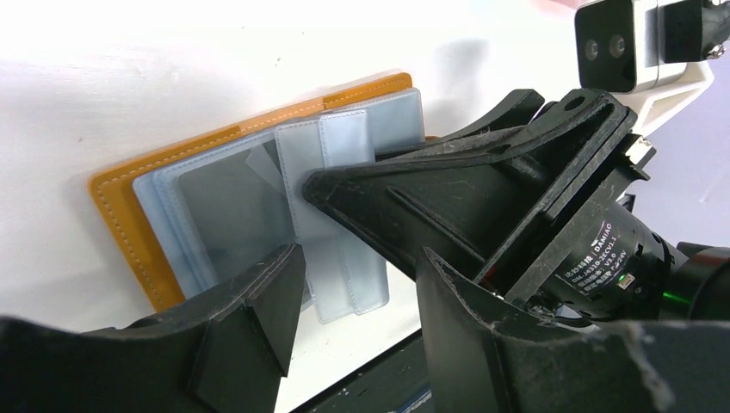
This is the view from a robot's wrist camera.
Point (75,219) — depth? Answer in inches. 5.0
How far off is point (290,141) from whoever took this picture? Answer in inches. 6.0
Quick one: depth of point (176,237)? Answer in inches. 5.5
